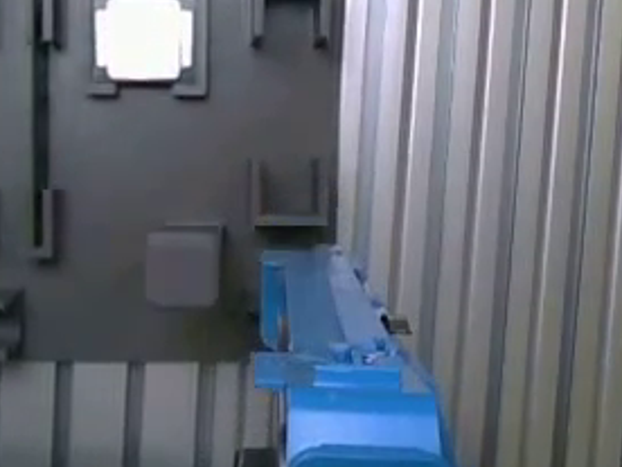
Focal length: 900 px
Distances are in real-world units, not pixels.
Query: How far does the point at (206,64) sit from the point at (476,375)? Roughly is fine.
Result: 22 centimeters
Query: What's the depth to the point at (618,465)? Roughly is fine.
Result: 51 centimeters
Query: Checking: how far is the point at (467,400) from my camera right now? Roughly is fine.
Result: 50 centimeters
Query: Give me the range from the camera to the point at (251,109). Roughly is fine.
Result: 47 centimeters
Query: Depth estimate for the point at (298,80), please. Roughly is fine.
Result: 47 centimeters
